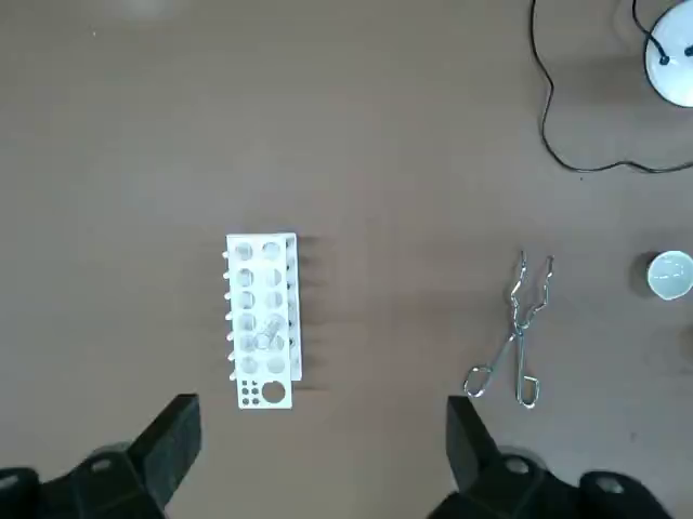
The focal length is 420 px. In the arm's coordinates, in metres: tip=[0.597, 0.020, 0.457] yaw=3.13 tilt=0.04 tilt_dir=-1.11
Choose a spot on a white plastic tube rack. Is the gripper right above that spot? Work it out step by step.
White plastic tube rack: at (263, 320)
Going straight down, the gripper lands at: (353, 271)
Error right in the image ~ -0.111 m
Error up in the image ~ -0.051 m
Image right, in the arm's axes = (cos(yaw), sin(yaw)) = (cos(3.13), sin(3.13)) = (-1.000, 0.012)
Image up, in the arm's axes = (-sin(yaw), cos(yaw)) = (-0.012, -1.000)
Move = error right * image right + error up * image up = -0.111 * (-1.000, 0.012) + (-0.051) * (-0.012, -1.000) = (0.112, 0.050) m
Goal = tip + move = (0.597, 0.020) + (0.112, 0.050) = (0.709, 0.070) m
Distance to move = sqrt(0.112**2 + 0.050**2) = 0.123 m
Lined up (within 0.02 m)? 0.123 >= 0.02, so no
